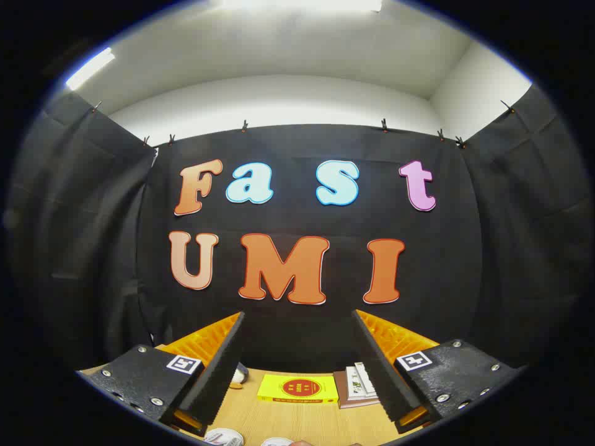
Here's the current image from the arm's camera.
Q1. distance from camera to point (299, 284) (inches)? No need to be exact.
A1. Close to 30 inches.

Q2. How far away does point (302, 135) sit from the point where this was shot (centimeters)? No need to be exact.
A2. Around 96 centimeters.

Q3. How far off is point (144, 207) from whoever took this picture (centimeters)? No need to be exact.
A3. About 103 centimeters.

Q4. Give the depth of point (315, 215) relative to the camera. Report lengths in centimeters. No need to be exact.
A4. Approximately 83 centimeters.

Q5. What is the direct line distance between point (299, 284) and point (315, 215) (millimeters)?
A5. My estimate is 325 millimeters.

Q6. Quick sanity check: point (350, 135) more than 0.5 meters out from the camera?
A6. yes

